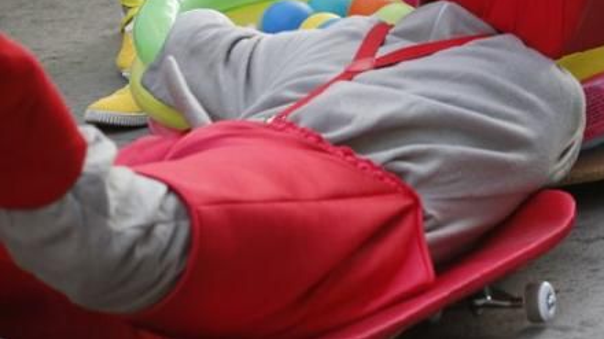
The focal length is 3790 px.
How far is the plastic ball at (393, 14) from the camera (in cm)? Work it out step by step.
Edge pixels: (371, 16), (415, 9)
Actual size ≈ 8.2 cm
Size in pixels = √((415 − 371)² + (16 − 9)²) = 45 px
Depth = focal length × actual size ÷ size in pixels = 3790 × 8.2 ÷ 45 = 690.6 cm
